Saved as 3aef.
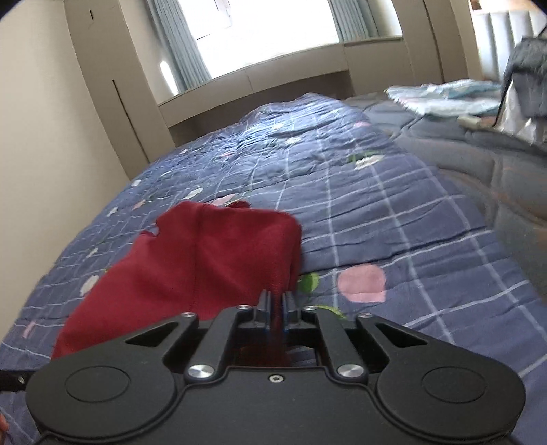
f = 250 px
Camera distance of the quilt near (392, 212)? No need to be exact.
0.25 m
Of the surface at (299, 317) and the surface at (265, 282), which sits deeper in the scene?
the surface at (265, 282)
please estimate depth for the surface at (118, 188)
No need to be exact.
1.76 m
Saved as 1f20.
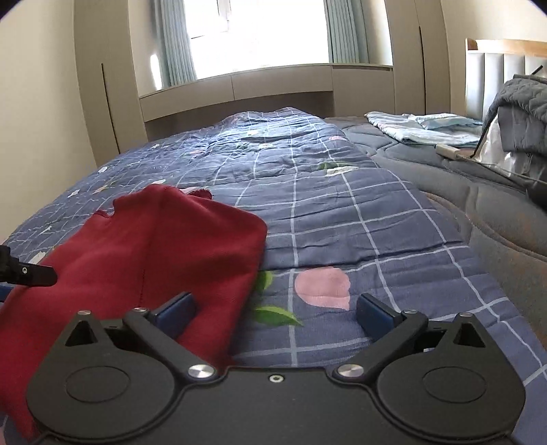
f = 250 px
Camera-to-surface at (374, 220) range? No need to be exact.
0.24 m
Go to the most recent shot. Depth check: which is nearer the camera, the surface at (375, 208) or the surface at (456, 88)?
the surface at (375, 208)
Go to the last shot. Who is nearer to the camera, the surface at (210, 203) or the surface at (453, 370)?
the surface at (453, 370)
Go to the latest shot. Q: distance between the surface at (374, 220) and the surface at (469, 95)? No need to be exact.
1.54 m
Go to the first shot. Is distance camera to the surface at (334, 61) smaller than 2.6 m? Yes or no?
yes
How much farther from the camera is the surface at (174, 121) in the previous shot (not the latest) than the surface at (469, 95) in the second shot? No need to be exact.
0.65 m
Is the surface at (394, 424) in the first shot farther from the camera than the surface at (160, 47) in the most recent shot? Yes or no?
no
